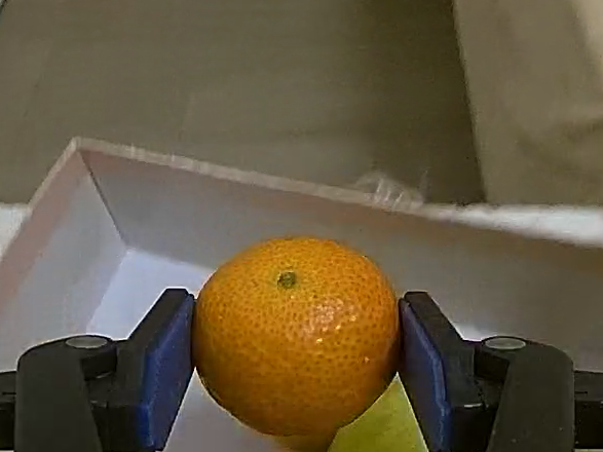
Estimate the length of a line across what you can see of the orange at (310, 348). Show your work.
Real size ≈ 3.3 cm
Endpoints: (230, 260), (365, 409)
Apparent size = √((365 − 230)² + (409 − 260)²) = 201 px
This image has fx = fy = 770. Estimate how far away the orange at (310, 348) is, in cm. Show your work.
Distance from the camera = focal length × real size / apparent size = 770 × 3.3 / 201 = 12.6 cm
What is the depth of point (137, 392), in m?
0.09
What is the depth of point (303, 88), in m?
1.13
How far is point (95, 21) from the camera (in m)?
1.31
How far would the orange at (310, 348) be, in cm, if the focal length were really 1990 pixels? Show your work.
Distance from the camera = focal length × real size / apparent size = 1990 × 3.3 / 201 = 32.7 cm
